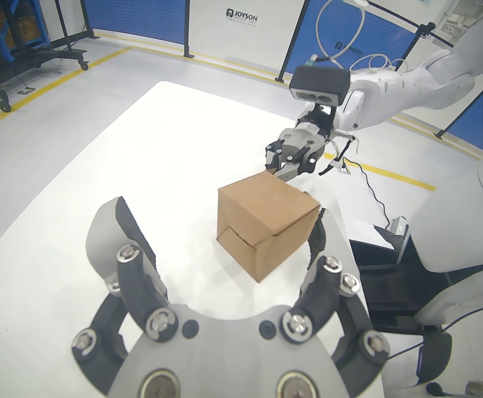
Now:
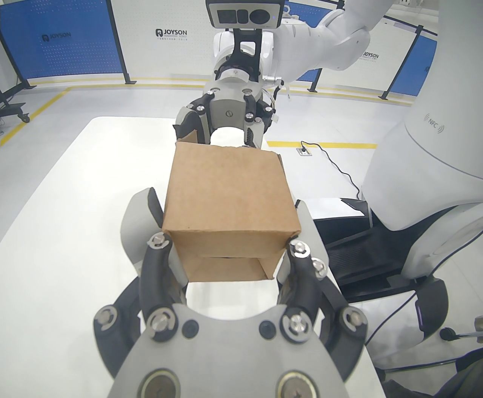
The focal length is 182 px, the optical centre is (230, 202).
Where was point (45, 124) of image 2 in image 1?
[101, 76]
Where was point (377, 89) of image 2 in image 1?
[434, 125]
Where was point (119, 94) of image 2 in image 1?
[175, 64]
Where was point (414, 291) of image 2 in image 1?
[422, 337]
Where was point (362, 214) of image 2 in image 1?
[392, 247]
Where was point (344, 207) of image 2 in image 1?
[375, 235]
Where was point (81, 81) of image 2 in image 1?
[142, 43]
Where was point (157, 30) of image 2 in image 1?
[228, 10]
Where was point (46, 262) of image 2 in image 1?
[102, 203]
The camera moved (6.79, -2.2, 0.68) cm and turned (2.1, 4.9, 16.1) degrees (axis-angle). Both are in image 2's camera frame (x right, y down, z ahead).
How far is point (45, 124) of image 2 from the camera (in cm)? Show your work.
Same point in image 1: (101, 76)
Lens distortion: too large to triangulate
Estimated depth ≈ 170.9 cm
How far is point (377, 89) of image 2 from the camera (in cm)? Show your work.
Same point in image 1: (434, 125)
Lens distortion: too large to triangulate
Estimated depth ≈ 314.0 cm
